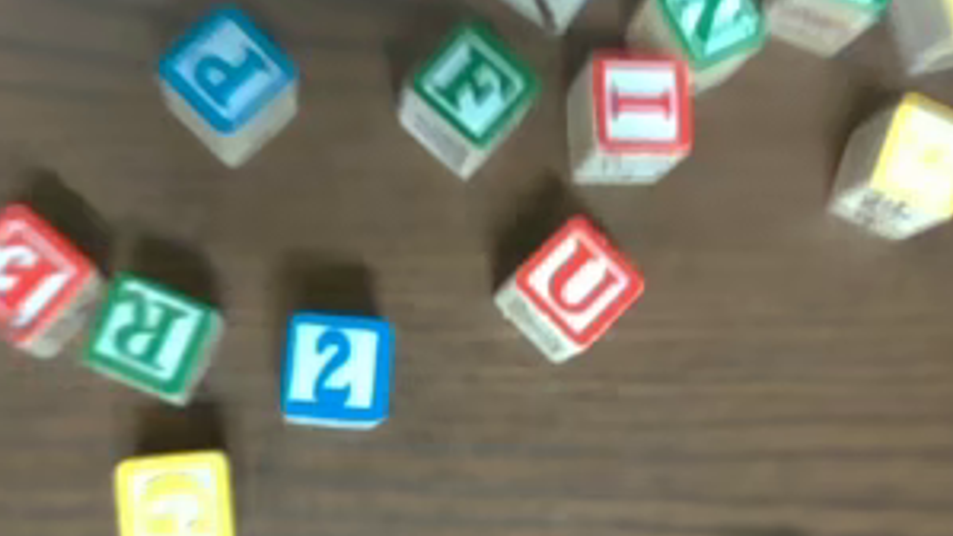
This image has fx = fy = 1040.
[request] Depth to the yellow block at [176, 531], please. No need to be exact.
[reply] About 288 millimeters.
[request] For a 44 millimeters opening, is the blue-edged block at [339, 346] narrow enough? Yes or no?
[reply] Yes.
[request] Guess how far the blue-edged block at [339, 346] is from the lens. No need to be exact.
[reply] About 298 millimeters from the camera.
